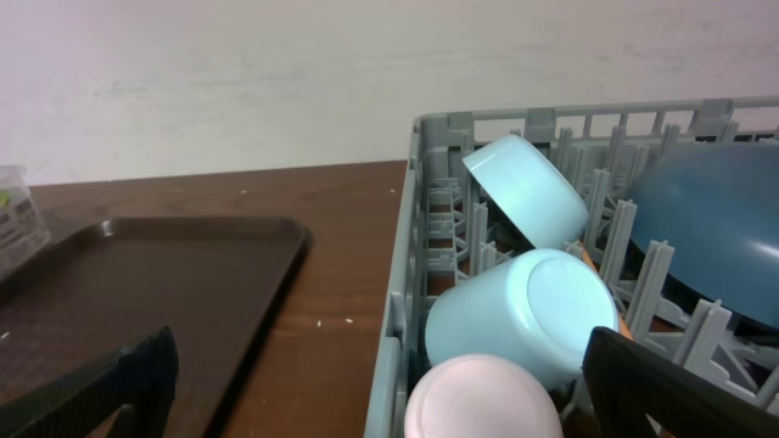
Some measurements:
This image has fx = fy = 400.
[INFO] the large blue bowl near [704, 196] horizontal side vs hand: Right.
[INFO] end effector tip to the light blue cup near [520, 315] distance: 94 mm.
[INFO] TCP to the large blue bowl along tool axis: 174 mm.
